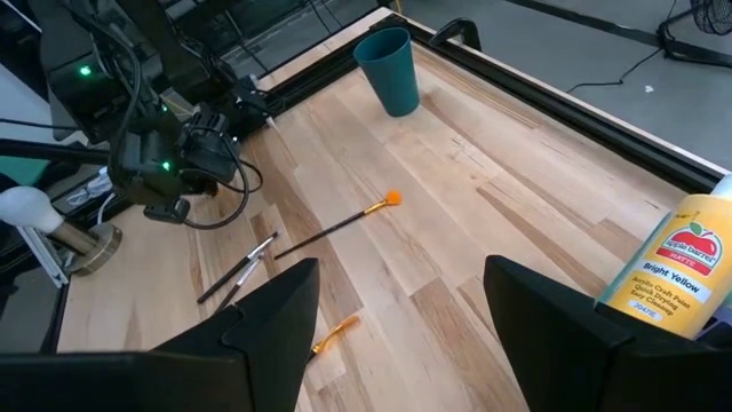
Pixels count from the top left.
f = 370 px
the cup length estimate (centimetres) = 12.3
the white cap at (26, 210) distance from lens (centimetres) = 53.2
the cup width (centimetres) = 6.5
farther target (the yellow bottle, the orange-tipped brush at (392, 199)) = orange-tipped brush
